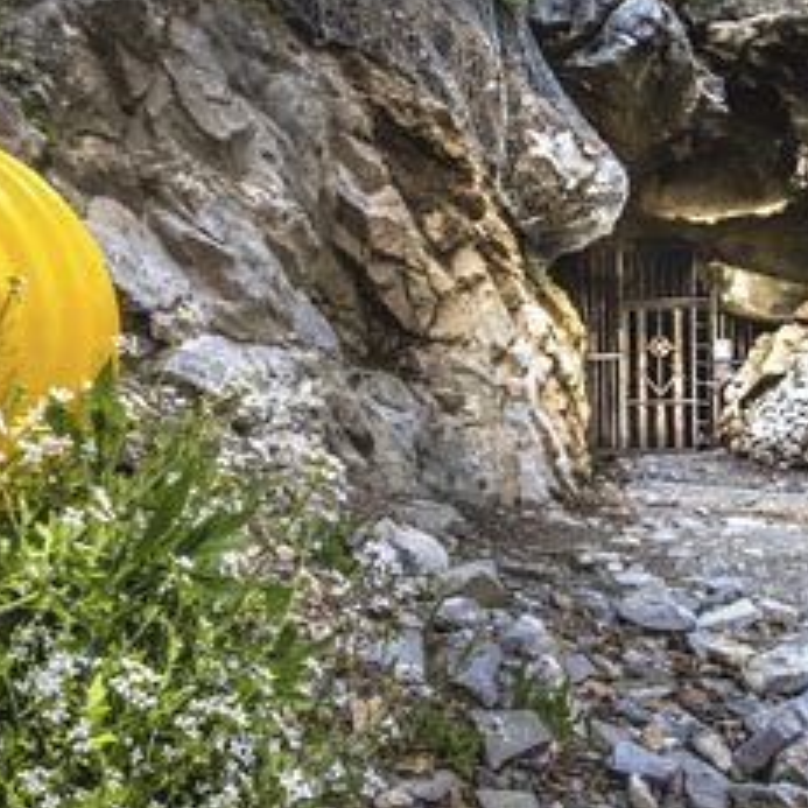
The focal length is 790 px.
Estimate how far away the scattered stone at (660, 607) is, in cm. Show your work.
Edges: (615, 601), (696, 617)
Real size ≈ 34.0 cm
Size in pixels = √((696 − 615)² + (617 − 601)²) = 83 px
Distance = focal length × real size ÷ size in pixels = 790 × 34.0 ÷ 83 = 323.6 cm
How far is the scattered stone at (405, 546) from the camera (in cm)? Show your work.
Edges: (369, 532), (449, 566)
Real size ≈ 35.4 cm
Size in pixels = √((449 − 369)² + (566 − 532)²) = 87 px
Distance = focal length × real size ÷ size in pixels = 790 × 35.4 ÷ 87 = 321.4 cm
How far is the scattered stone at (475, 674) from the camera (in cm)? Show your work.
Edges: (484, 641), (484, 706)
Real size ≈ 19.1 cm
Size in pixels = 706 − 641 = 65 px
Distance = focal length × real size ÷ size in pixels = 790 × 19.1 ÷ 65 = 232.1 cm
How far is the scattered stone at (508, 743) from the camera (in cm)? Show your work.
Edges: (480, 739), (553, 739)
Real size ≈ 19.0 cm
Size in pixels = 553 − 480 = 73 px
Distance = focal length × real size ÷ size in pixels = 790 × 19.0 ÷ 73 = 205.6 cm
